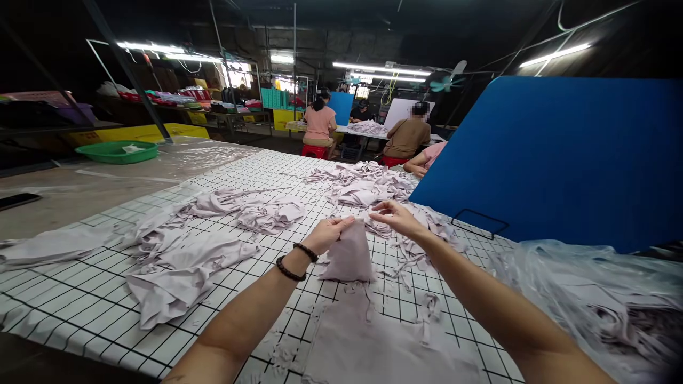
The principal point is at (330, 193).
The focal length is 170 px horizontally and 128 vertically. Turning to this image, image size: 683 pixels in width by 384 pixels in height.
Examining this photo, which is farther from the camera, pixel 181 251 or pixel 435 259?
pixel 181 251

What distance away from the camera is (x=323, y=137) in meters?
2.23

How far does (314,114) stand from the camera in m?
1.99

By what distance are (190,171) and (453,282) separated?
115.0cm

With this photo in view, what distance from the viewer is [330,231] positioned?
0.33 m

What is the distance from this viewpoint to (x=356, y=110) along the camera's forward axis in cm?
346.8

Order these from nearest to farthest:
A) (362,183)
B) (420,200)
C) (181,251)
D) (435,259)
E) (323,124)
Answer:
(435,259) < (181,251) < (420,200) < (362,183) < (323,124)

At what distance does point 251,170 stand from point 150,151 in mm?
579

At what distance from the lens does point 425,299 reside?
0.41 metres

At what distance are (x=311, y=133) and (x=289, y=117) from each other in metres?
2.74

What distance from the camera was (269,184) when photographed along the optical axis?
83.4cm

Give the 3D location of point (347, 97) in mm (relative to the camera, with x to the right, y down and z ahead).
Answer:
(229, -1716, 2254)

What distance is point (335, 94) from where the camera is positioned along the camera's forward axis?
207.7 cm

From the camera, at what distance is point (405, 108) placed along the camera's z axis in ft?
6.67

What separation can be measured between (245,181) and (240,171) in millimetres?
141

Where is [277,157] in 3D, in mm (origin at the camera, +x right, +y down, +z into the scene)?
(-370, -331, 1159)

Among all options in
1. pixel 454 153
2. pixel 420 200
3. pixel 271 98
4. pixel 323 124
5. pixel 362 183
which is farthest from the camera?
pixel 271 98

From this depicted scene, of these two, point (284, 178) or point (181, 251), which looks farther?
point (284, 178)

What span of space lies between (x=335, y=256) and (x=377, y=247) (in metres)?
0.23

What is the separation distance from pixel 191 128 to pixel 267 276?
216.6 centimetres

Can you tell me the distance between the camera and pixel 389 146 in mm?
2155

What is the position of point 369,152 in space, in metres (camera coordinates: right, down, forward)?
(0.825, -1.132, 3.535)
